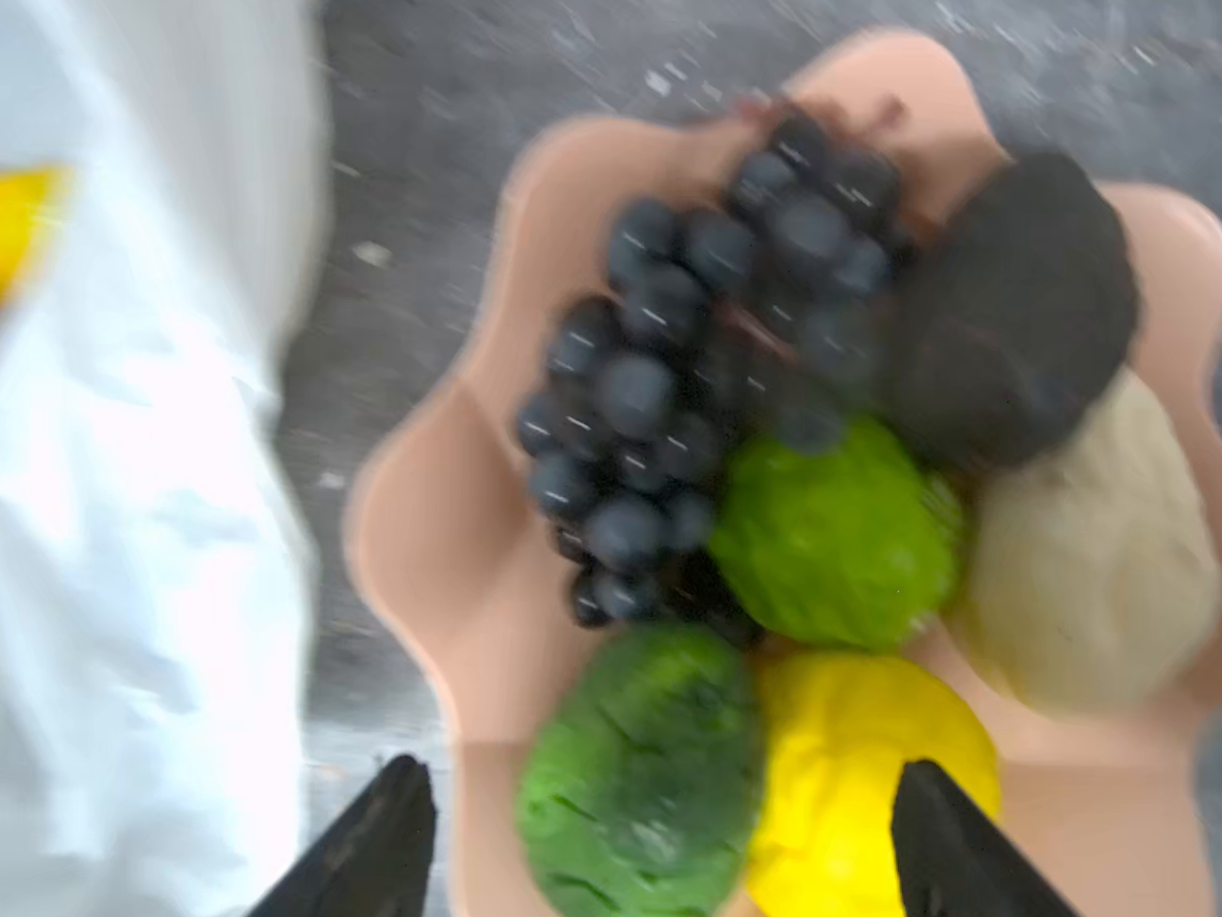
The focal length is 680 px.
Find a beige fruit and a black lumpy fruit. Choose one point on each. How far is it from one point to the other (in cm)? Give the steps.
Beige fruit: pixel (1093, 549), depth ≈ 16.6 cm
Black lumpy fruit: pixel (1009, 307), depth ≈ 14.2 cm
Offset in the image plane ≈ 6.2 cm
Depth offset = 16.6 - 14.2 = 2.4 cm
Distance = sqrt(offset in the image plane^2 + depth offset^2) = sqrt(6.2^2 + 2.4^2) = 6.6 cm
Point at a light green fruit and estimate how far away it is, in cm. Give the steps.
Position in the image: (840, 529)
Opposite edges: (745, 446), (923, 624)
Apparent size = sqrt((923 - 745)^2 + (624 - 446)^2) = 252 px
Real size ≈ 6.2 cm
Depth = focal length * real size / apparent size = 680 * 6.2 / 252 = 16.7 cm
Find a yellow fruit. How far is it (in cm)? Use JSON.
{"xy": [840, 842], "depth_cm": 15.7}
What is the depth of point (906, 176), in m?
0.20
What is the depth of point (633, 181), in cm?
18.0
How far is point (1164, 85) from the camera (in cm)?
26.3
